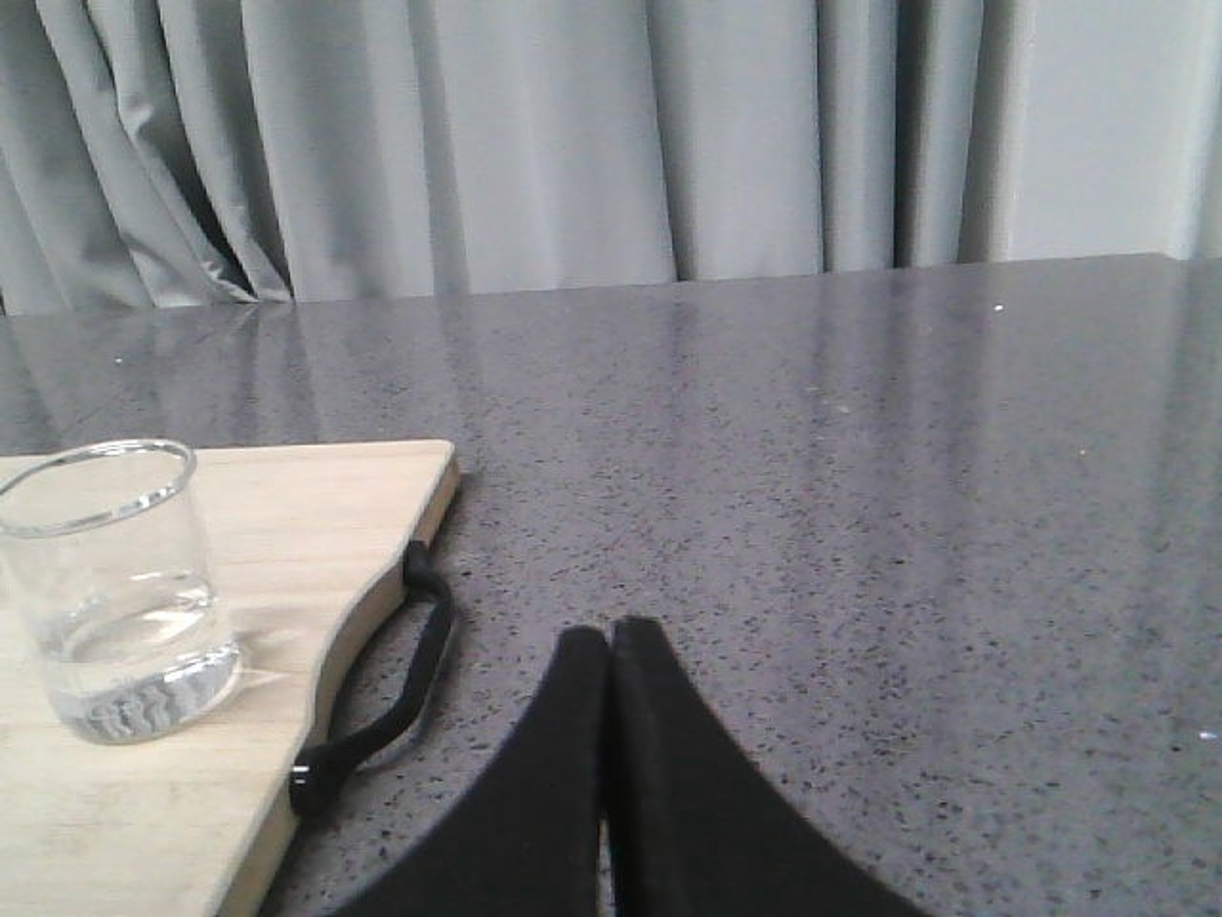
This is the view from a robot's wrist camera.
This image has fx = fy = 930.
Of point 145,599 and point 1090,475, point 145,599 is higher.
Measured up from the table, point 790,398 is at 0cm.
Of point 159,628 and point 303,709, point 159,628 is higher.
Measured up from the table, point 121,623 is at 5cm.
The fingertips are 9cm off the table.
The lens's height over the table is 17cm.
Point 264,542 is 2cm above the table.
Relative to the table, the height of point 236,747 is 2cm.
